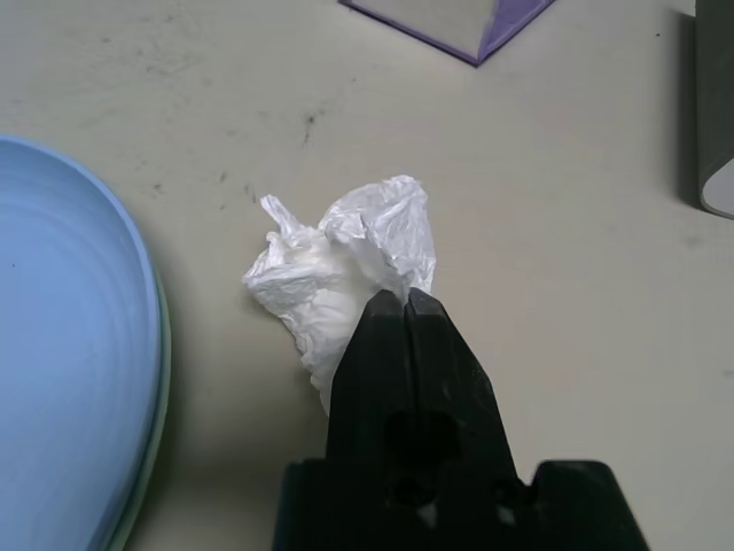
Length of the straight line joining the surface at <147, 319> and the pale green plate at <147, 460>? In cm, please.
=> 3.9
Measure the straight-line distance from the tissue wad at <345, 258> to the surface at <98, 22>. In cm, please.
=> 23.5
Give me the direct distance from the surface at <32, 134> to the surface at <138, 114>. In cm, please.
=> 4.7
